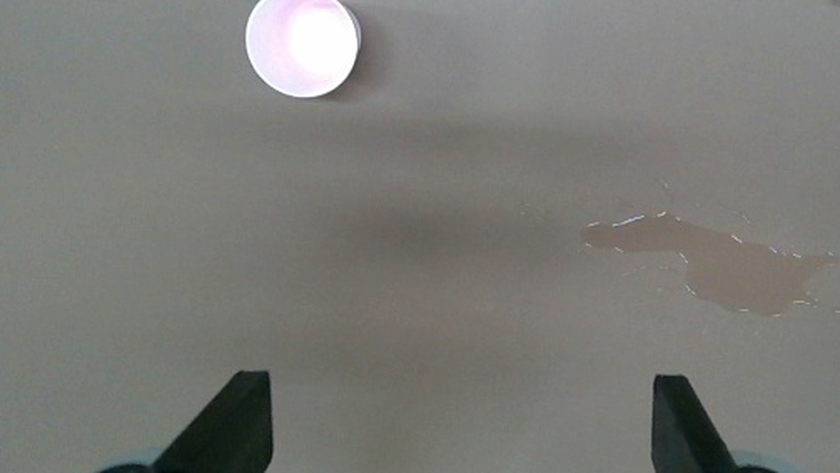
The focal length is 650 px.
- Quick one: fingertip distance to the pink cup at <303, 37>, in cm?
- 41.0cm
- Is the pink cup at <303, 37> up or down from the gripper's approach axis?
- up
